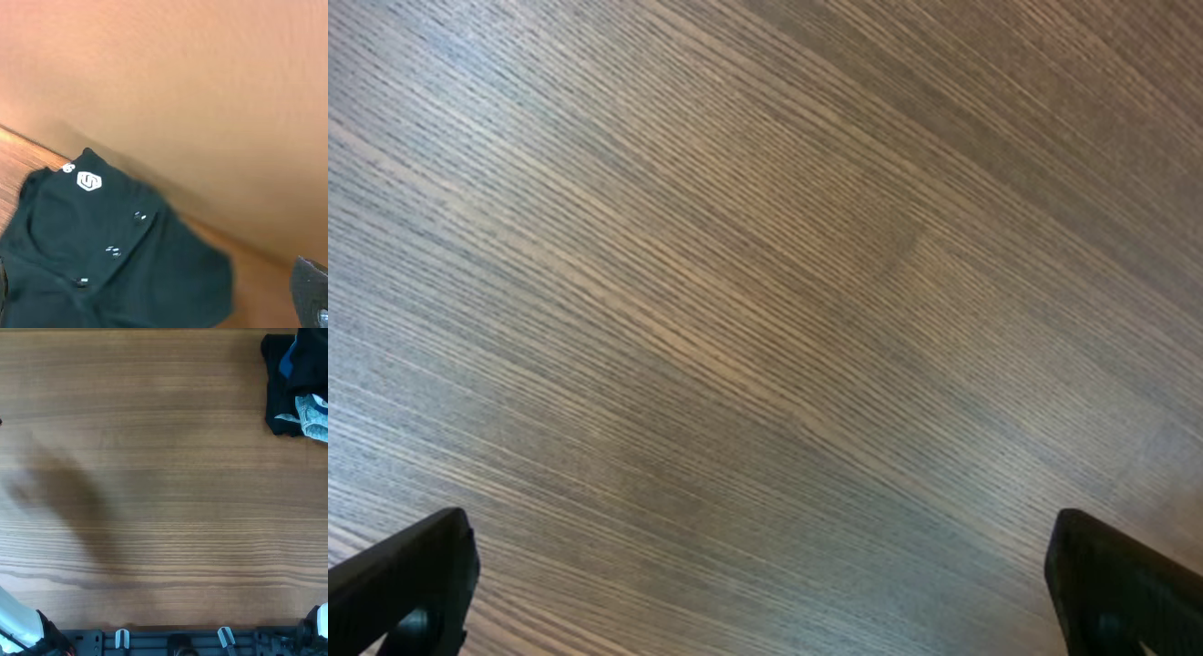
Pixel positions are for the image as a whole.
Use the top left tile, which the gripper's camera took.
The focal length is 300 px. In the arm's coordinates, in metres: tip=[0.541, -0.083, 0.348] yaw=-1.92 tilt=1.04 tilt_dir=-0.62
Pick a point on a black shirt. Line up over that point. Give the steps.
Black shirt: pixel (112, 264)
Where the gripper would land: (58, 314)
Offset right in the image ~ 0.041 m
Offset up in the image ~ 0.044 m
Image right, in the arm's axes = (cos(yaw), sin(yaw)) = (cos(-1.92), sin(-1.92)) = (-0.342, -0.940)
Image up, in the arm's axes = (-sin(yaw), cos(yaw)) = (0.940, -0.342)
Move = offset right * image right + offset up * image up = 0.041 * (-0.342, -0.940) + 0.044 * (0.940, -0.342) = (0.027, -0.054) m
Goal = tip + move = (0.541, -0.083) + (0.027, -0.054) = (0.568, -0.137) m
Length of the move = sqrt(0.027**2 + (-0.054)**2) = 0.060 m
Lined up before moving (within 0.02 m)? 0.060 >= 0.02, so no
